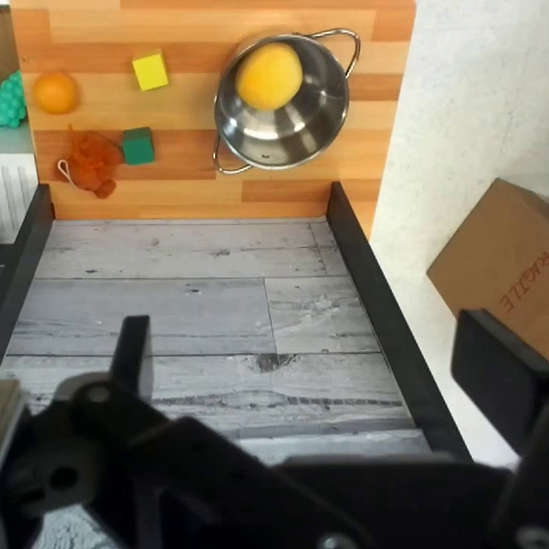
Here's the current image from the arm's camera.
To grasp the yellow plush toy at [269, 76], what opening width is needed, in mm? Probably around 68 millimeters.
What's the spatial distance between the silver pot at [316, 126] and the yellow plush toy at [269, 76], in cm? That's roughly 7.8 centimeters.
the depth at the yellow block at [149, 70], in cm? Roughly 54.5 centimeters from the viewpoint.
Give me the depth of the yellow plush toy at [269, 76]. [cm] It's about 54.3 centimeters away.
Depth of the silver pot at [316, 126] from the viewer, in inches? It's 23.1 inches away.
